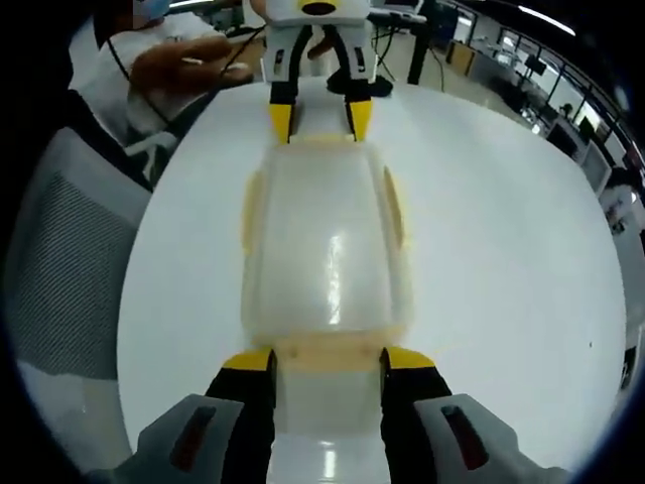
please estimate depth for the point at (485, 204)
Answer in centimeters.
17.4 cm

depth of the point at (441, 253)
Answer in centimeters.
15.1 cm

Quick one: depth of the point at (295, 406) (centimeters)?
10.8 cm

How far is the point at (375, 239) from me, looking through this camera (centimeters)?
15.6 cm

Is the gap between the camera and the point at (409, 331) smaller than 19 cm? (Y/N)
Y

